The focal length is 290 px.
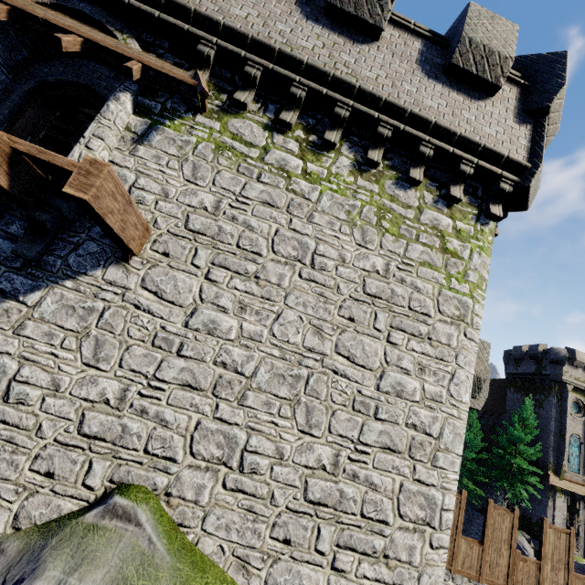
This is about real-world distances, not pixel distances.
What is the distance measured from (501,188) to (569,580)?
39.7ft

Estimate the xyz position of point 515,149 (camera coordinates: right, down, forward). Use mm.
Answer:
(5053, -3248, 6641)

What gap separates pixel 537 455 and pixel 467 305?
115 ft

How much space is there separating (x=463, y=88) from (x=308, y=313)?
6.51 meters

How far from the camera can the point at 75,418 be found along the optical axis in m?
4.27

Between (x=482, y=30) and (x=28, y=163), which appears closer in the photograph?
(x=28, y=163)

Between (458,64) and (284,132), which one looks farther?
(458,64)

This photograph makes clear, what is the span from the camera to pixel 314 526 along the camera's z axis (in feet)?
14.8

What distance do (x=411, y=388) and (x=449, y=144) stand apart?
529 centimetres

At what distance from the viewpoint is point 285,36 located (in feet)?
20.3

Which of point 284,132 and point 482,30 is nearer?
point 284,132

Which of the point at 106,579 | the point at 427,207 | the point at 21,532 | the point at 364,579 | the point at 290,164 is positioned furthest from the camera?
the point at 427,207

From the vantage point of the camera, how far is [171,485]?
14.1 feet

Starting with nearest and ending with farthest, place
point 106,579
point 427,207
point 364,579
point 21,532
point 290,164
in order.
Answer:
point 106,579 → point 21,532 → point 364,579 → point 290,164 → point 427,207

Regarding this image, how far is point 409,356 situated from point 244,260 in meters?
3.56

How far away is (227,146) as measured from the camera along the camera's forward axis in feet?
19.1

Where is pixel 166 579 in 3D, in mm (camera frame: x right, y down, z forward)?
(-1516, 3469, 3529)

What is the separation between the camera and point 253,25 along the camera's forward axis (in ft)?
20.0

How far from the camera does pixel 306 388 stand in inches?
196

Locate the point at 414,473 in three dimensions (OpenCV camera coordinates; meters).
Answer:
(2.08, 3.07, 4.98)

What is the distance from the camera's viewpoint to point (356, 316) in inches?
215

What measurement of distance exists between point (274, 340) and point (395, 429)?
2.61 m

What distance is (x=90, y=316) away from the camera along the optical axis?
4633mm
